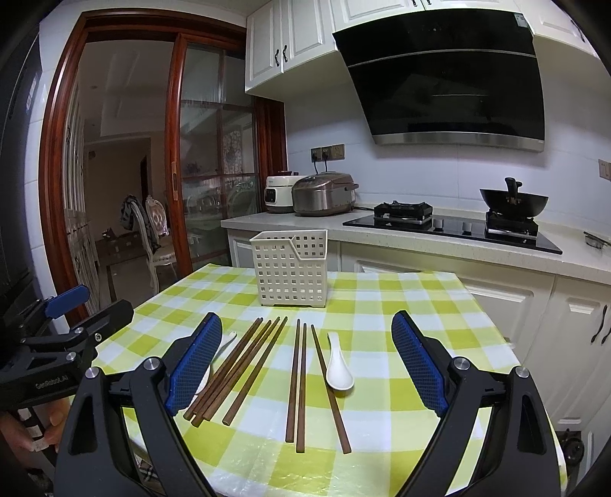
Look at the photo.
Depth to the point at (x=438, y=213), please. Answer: 105.6 centimeters
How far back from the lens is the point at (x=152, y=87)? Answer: 260.4 centimeters
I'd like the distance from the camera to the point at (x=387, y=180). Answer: 121.7 centimeters
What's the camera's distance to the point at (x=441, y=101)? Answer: 74.7 centimeters
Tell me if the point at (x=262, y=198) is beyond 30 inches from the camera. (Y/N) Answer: Y
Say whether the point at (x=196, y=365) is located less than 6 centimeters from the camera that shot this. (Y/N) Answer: N
